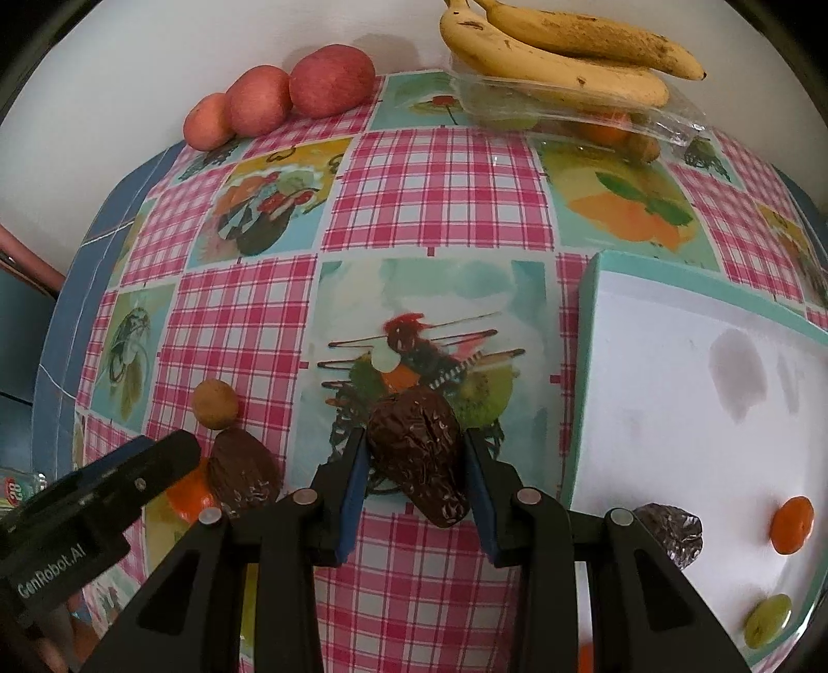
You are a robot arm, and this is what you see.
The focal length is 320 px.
<question>What width must the gripper clear to close on the dark brown wrinkled date near (415, 444) (cm)?</question>
<answer>3.0 centimeters</answer>
<question>what's the real distance the dark brown wrinkled date near (415, 444) to the orange fruit near (188, 496)
(Unit: cm)</question>
<answer>11.3 centimeters</answer>
<question>So how far away from us is the dark brown wrinkled date near (415, 444) in this picture (cm)?</question>
<answer>10.3 centimeters</answer>
